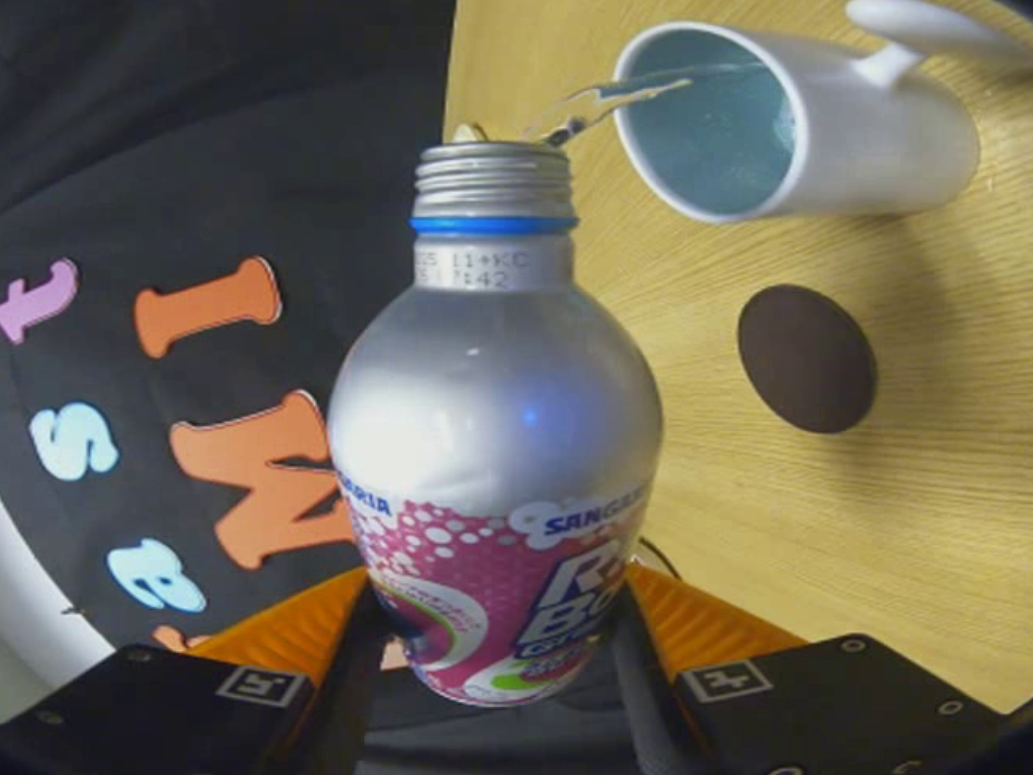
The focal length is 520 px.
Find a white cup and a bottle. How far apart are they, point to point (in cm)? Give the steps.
White cup: pixel (815, 135), depth ≈ 9.1 cm
Bottle: pixel (498, 404), depth ≈ 8.0 cm
Offset in the image plane ≈ 10.7 cm
Depth offset = 9.1 − 8.0 = 1.1 cm
Straight-line distance = √(offset in the image plane² + depth offset²) = √(10.7² + 1.1²) = 10.8 cm
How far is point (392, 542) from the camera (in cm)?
9.4
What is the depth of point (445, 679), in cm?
12.1
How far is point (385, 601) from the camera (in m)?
0.114
